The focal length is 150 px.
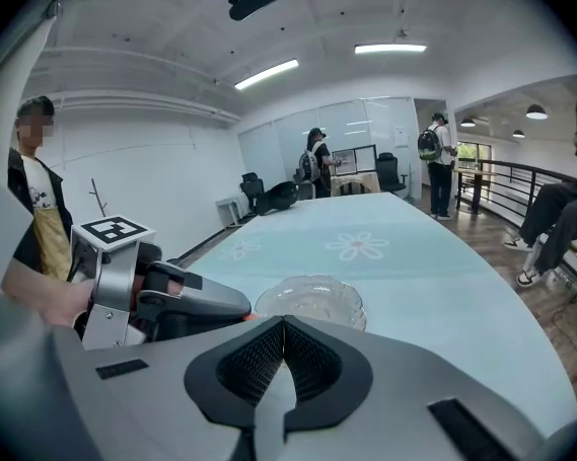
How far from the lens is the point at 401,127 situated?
2.587 metres

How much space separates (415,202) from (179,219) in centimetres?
488.1

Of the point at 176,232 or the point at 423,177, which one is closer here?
the point at 176,232

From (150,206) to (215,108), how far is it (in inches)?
96.60

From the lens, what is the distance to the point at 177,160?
254.8cm

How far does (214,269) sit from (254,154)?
13.707 feet

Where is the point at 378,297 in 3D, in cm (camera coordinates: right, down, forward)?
(14.5, 10.6, 21.2)

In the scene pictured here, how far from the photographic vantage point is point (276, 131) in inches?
137.64

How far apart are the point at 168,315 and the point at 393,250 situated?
40.9 cm

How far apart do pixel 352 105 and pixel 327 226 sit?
12.387 feet

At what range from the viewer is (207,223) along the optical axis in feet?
10.436

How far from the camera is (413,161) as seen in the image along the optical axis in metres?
2.740

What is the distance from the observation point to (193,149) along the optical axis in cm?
284.1

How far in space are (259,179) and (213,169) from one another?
4.446 ft

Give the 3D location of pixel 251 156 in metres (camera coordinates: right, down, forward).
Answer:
(-0.992, -2.036, 3.954)

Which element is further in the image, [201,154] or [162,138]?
[201,154]

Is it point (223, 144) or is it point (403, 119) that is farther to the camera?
point (223, 144)

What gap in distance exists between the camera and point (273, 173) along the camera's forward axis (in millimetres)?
3923

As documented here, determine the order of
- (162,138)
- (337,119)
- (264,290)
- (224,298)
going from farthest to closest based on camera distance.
(337,119) > (162,138) > (264,290) > (224,298)

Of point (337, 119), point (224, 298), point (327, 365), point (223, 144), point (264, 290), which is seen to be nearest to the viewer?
point (327, 365)

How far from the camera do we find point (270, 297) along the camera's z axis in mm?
249

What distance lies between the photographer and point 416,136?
2.530 m

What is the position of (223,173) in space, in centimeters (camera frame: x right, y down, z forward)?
(-162.6, -144.5, 360.5)
